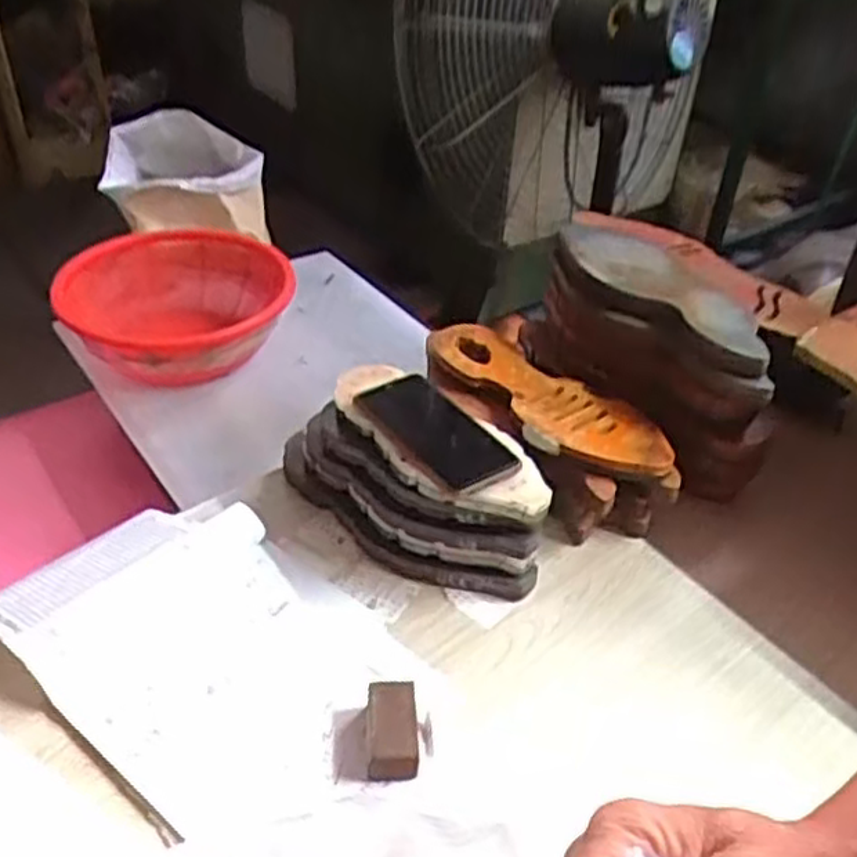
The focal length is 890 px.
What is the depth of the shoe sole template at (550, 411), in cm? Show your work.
Edges: (426, 340), (668, 473)
Physical size: about 27.8 cm
Size in the image = sqrt((668 - 426)^2 + (473 - 340)^2) = 276 px
Distance = focal length * physical size / size in the image = 890 * 27.8 / 276 = 89.6 cm
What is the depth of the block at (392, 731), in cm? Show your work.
Edges: (392, 681), (392, 781)
Physical size: about 7.6 cm
Size in the image = 781 - 681 = 100 px
Distance = focal length * physical size / size in the image = 890 * 7.6 / 100 = 67.6 cm
